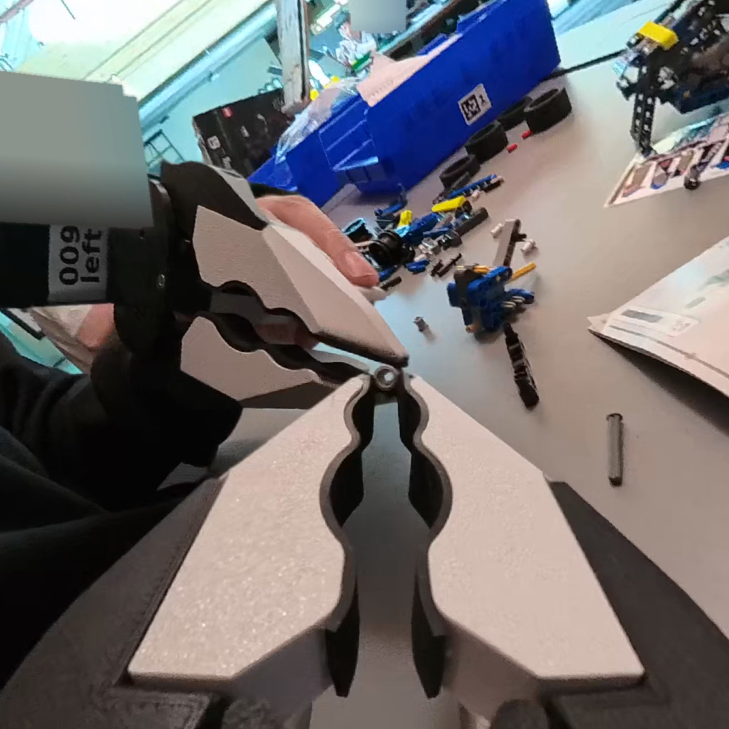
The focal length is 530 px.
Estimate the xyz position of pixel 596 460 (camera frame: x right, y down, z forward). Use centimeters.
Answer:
(8.8, 3.9, 19.3)

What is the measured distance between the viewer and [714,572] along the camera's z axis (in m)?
0.137

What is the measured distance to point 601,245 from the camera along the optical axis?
31.5 cm

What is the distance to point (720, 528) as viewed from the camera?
0.147m

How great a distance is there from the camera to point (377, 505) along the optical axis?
9.75 inches

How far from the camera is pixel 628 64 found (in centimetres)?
36.0

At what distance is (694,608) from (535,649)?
2.4cm

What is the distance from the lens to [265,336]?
0.209m

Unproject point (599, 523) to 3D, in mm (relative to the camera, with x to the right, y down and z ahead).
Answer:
(38, 27, 81)

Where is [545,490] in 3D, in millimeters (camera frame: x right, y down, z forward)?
(32, 23, 89)

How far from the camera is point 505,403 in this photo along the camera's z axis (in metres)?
0.253

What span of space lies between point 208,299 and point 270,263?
2.32 inches

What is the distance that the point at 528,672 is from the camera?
5.9 centimetres

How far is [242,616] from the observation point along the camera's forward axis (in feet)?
0.221
